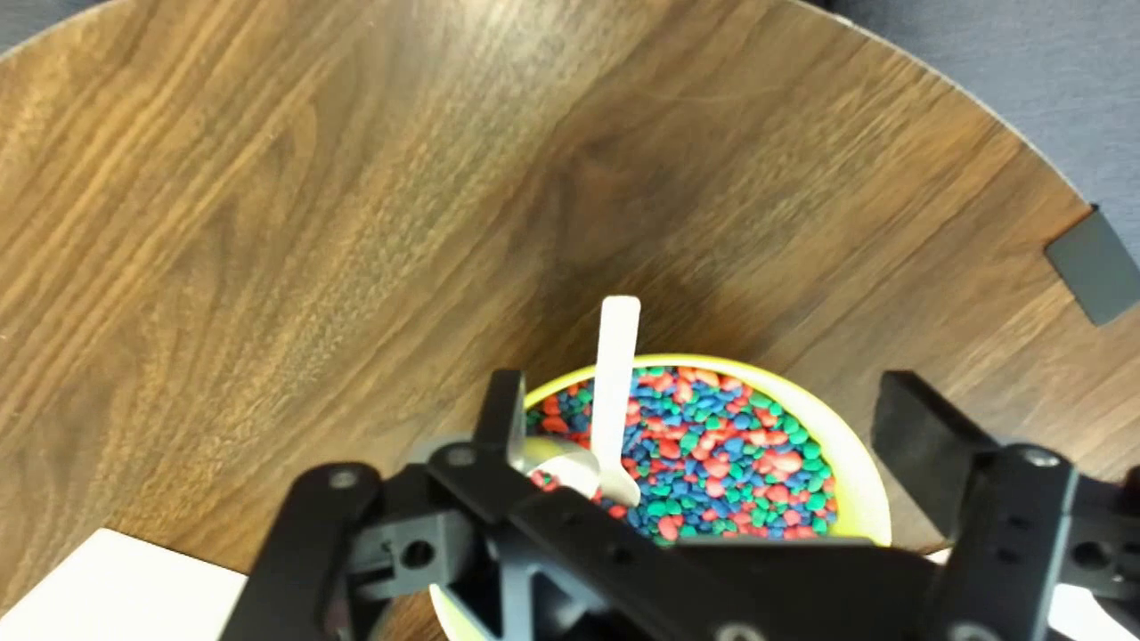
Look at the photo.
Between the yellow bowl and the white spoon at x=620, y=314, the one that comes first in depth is the white spoon.
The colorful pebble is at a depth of 267 mm.
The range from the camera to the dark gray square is 281 mm.
